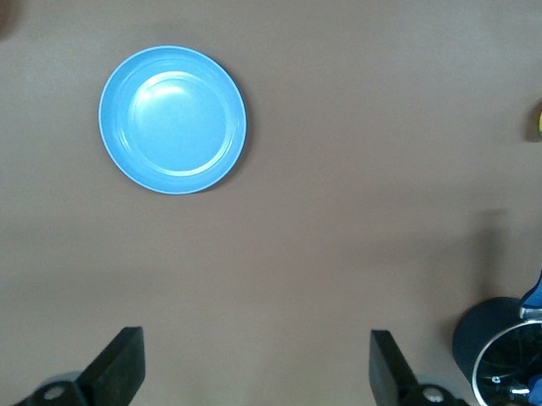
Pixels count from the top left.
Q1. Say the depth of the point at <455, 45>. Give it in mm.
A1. It's about 518 mm away.

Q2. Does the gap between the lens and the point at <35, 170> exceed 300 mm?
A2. yes

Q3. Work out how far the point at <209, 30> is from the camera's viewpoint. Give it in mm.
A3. Somewhere near 521 mm.

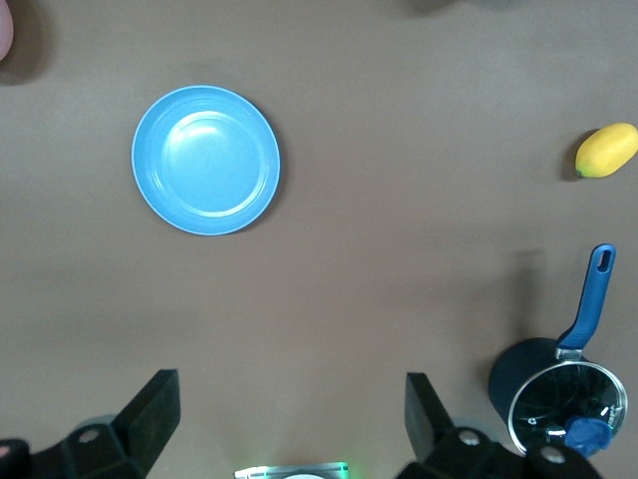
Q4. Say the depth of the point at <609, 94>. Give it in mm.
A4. It's about 533 mm away.

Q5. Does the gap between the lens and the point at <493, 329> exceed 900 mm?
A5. no

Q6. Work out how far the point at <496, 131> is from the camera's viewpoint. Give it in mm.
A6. Somewhere near 541 mm.

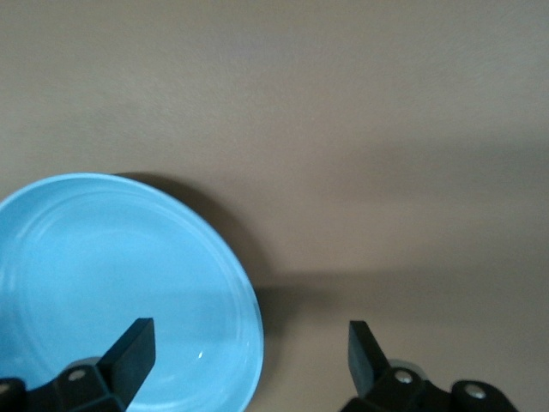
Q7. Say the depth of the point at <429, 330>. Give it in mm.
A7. It's about 201 mm away.

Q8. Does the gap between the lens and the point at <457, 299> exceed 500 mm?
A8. no

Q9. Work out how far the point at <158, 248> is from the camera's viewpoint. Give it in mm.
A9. Somewhere near 210 mm.

